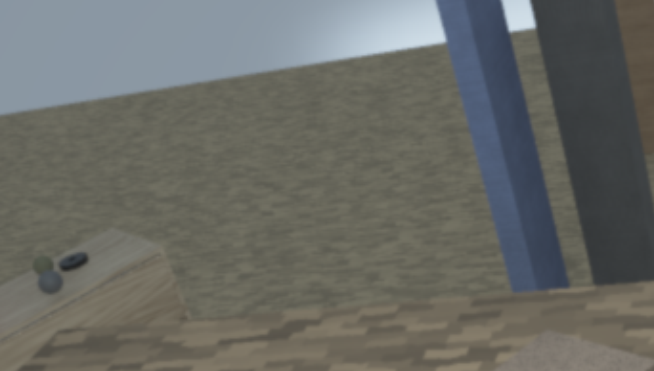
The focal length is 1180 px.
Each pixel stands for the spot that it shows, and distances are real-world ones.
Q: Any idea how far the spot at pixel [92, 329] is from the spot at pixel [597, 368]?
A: 0.97 m
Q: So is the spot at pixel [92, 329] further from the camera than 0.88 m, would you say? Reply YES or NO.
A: YES
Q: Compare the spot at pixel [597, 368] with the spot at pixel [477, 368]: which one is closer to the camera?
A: The spot at pixel [597, 368]
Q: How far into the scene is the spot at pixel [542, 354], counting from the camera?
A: 1.31 m
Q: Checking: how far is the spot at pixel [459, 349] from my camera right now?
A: 1.54 m
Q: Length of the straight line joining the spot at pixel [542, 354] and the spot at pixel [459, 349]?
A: 0.24 m
